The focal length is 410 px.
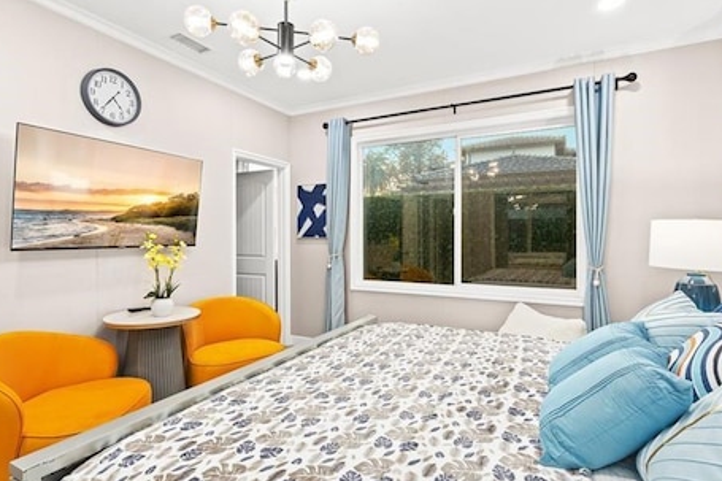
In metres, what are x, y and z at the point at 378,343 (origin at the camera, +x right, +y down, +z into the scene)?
(0.10, 0.61, 2.42)

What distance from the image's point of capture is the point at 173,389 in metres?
2.78

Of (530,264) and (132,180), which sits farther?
(530,264)

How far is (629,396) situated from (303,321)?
3.91 m

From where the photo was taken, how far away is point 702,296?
2563 mm

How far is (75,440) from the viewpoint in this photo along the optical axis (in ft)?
4.28

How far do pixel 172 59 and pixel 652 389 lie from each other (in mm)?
3771

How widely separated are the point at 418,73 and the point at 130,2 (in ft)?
7.61

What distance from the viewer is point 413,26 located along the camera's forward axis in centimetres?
291

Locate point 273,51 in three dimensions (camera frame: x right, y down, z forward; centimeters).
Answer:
(-68, -148, 314)

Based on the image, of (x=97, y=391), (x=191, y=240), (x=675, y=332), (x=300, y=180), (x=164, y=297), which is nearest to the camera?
(x=675, y=332)

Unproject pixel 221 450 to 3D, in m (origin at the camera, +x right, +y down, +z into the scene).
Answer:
(-0.42, 0.64, 1.23)

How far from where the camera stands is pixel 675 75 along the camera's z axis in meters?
3.07

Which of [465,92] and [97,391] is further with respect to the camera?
[465,92]

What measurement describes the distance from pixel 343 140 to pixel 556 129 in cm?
204

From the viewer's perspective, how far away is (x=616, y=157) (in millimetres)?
3275

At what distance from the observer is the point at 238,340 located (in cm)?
342

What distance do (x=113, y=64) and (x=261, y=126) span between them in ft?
5.13

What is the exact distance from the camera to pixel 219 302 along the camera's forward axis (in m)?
3.52

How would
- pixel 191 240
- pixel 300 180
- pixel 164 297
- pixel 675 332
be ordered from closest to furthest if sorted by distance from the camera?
pixel 675 332
pixel 164 297
pixel 191 240
pixel 300 180

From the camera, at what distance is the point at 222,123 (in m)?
3.87

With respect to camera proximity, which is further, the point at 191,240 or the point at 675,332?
the point at 191,240

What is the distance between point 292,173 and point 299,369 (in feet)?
10.2
